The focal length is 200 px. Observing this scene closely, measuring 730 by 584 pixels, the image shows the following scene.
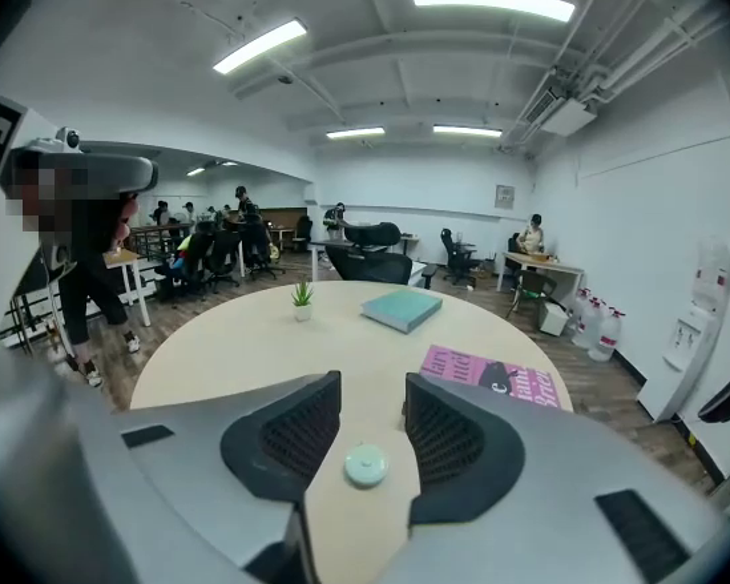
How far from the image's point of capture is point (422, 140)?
12.472 feet

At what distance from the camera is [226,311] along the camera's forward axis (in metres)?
0.59

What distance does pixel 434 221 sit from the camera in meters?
4.66

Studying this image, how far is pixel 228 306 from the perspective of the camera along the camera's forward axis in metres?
0.63

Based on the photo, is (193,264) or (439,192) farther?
(439,192)

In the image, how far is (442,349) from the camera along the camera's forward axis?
0.38 metres

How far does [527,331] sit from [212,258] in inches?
163.14

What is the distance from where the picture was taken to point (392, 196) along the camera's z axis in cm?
476.2

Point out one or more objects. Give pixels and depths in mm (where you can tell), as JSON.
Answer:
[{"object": "tape measure", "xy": [367, 468]}, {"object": "table", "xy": [247, 346], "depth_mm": 432}]

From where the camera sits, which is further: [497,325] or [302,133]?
[302,133]

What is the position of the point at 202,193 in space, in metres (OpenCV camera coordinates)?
(-5.495, -3.212, 5.271)

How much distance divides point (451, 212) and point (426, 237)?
0.89 m

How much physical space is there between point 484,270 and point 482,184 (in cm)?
205.4

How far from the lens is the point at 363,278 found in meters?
1.08

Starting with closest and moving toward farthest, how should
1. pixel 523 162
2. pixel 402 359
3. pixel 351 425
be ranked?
pixel 351 425, pixel 402 359, pixel 523 162

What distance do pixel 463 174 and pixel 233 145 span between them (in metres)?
4.96

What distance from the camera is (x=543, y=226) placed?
10.361ft

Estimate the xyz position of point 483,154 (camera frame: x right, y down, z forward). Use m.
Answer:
(2.762, -3.159, 3.675)
